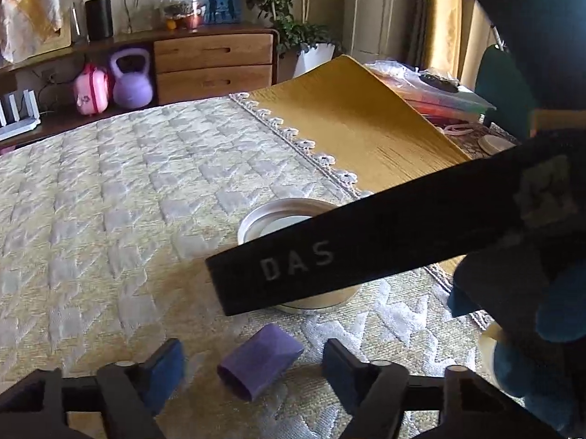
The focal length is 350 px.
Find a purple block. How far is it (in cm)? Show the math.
Pixel: (270, 350)
Edges: (244, 343), (276, 378)
Size in the image = sqrt((276 - 244)**2 + (378 - 343)**2) = 47 px
Real size ~ 2.1 cm
Depth = focal length * real size / size in the image = 350 * 2.1 / 47 = 15.6 cm
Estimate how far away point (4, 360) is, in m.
0.153
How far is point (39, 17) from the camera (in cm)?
103.7
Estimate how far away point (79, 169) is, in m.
0.301
